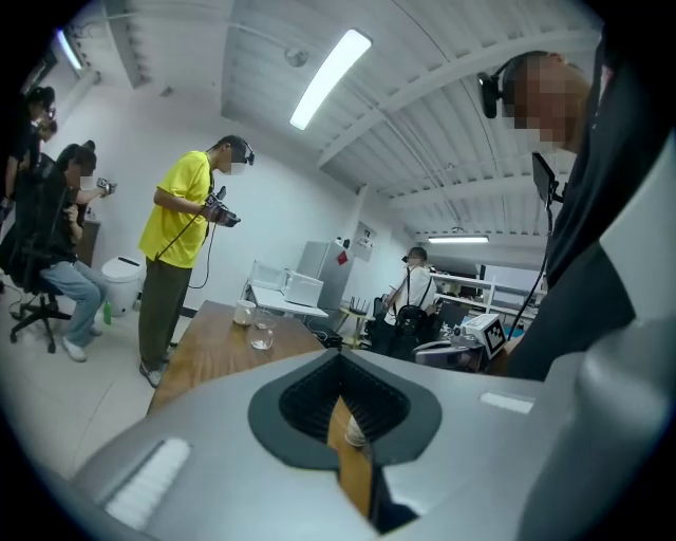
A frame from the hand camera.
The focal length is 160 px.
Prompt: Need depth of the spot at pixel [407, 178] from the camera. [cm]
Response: 218.4

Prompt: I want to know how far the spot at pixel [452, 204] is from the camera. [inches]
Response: 89.6

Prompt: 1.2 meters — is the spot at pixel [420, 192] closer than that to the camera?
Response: No

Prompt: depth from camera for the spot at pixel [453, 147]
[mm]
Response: 1320

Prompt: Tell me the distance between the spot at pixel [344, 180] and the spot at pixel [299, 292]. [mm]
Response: 2236

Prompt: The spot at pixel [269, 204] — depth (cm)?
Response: 200.1

